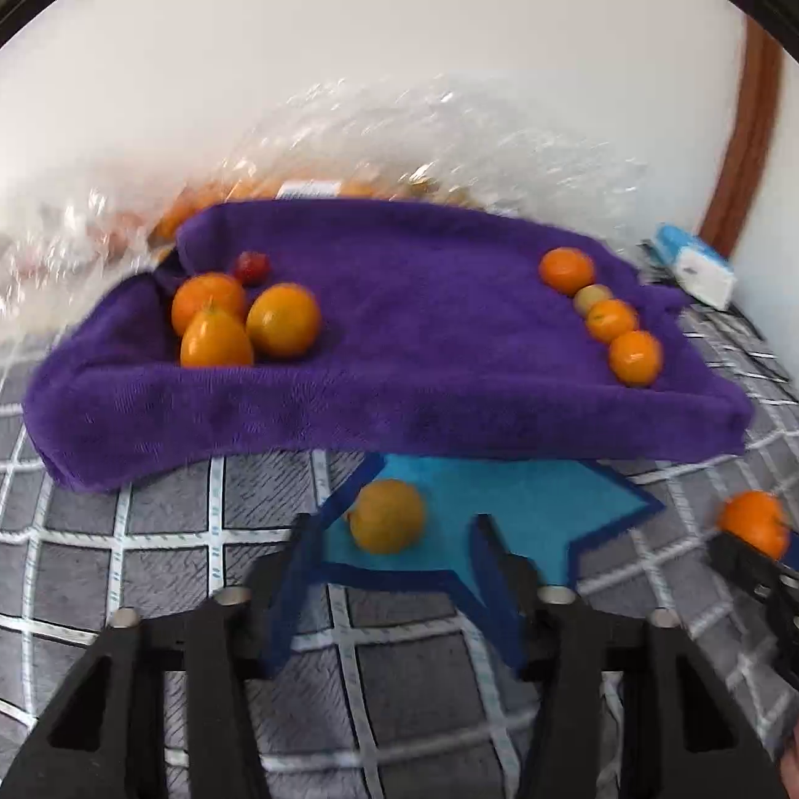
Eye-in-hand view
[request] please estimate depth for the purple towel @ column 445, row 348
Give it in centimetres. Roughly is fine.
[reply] 19
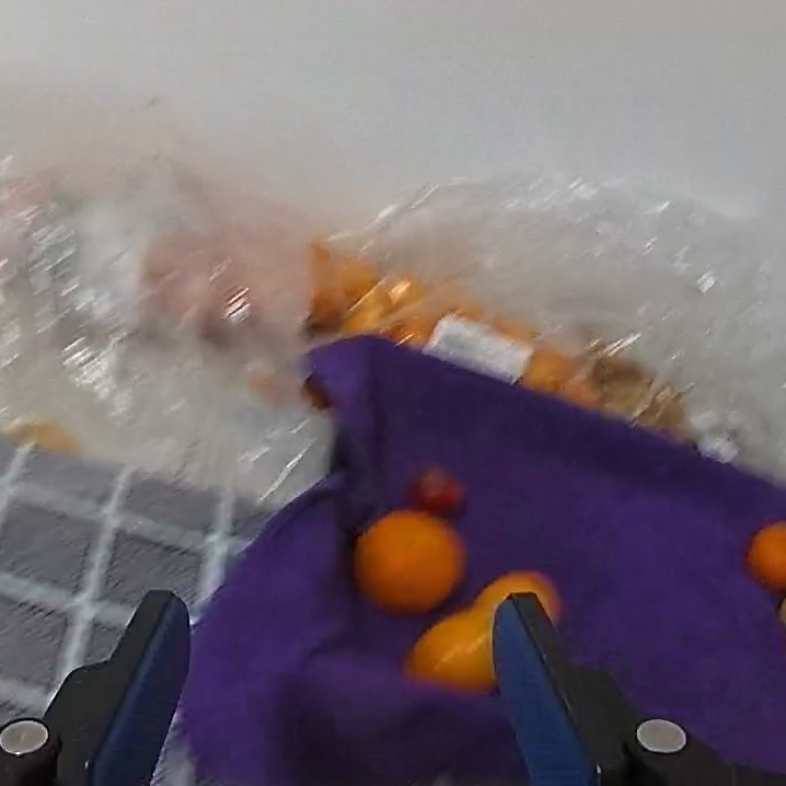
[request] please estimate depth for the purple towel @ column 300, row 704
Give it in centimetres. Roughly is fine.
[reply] 17
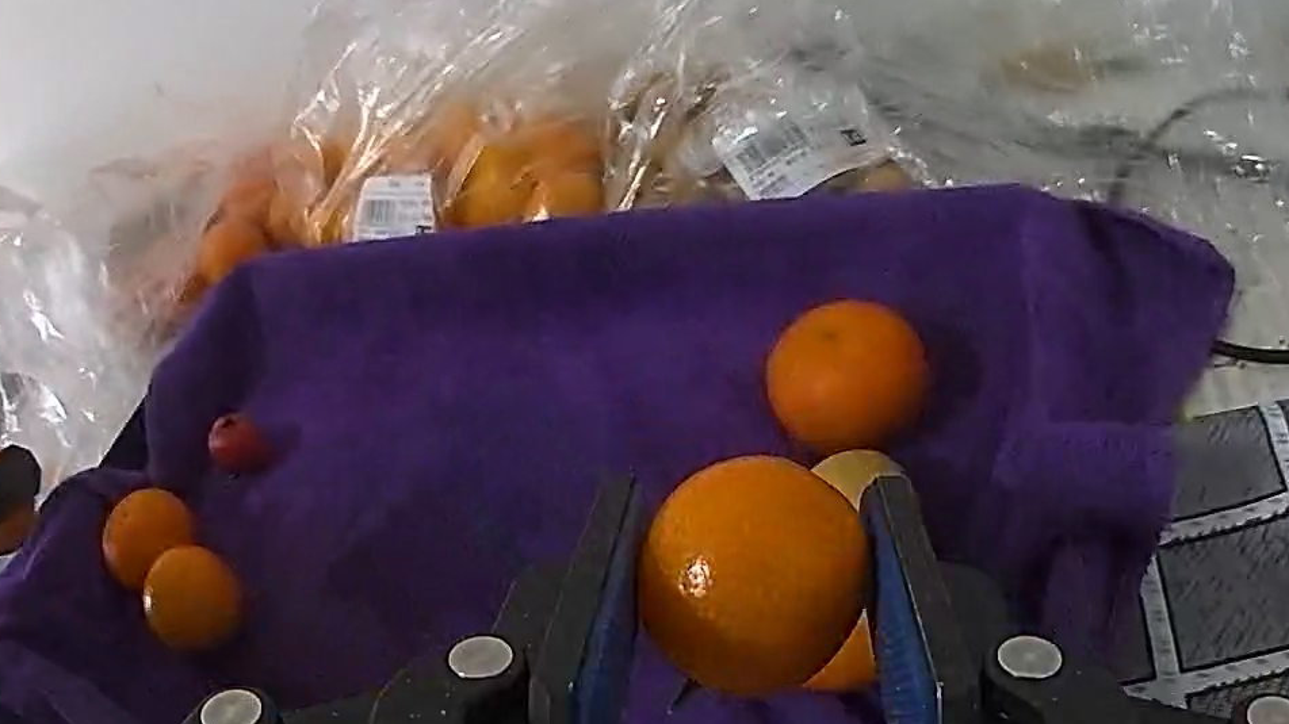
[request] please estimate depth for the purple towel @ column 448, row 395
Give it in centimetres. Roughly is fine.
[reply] 27
